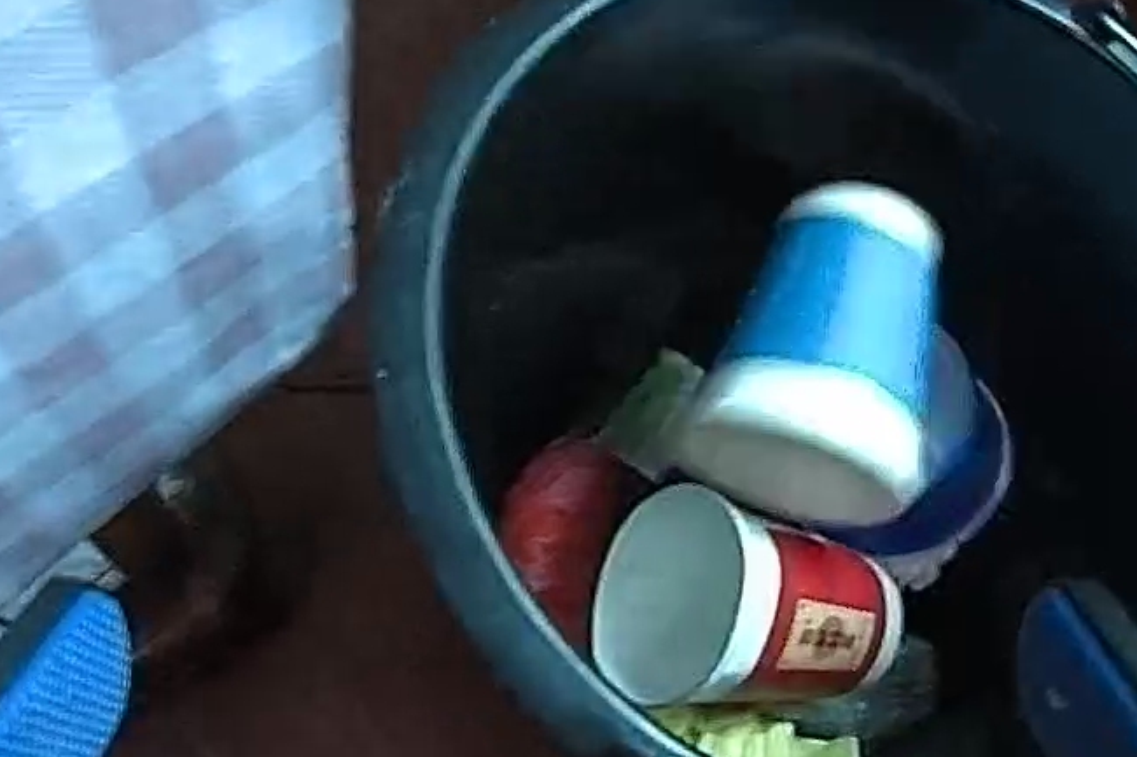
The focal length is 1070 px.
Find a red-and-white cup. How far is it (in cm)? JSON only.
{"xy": [716, 604], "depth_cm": 29.3}
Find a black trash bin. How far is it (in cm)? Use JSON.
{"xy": [599, 177], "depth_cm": 31.8}
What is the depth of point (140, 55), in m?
0.119
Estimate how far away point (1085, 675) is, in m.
0.091
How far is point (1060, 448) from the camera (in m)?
0.337
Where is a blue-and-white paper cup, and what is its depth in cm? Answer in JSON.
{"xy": [803, 422], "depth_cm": 27.9}
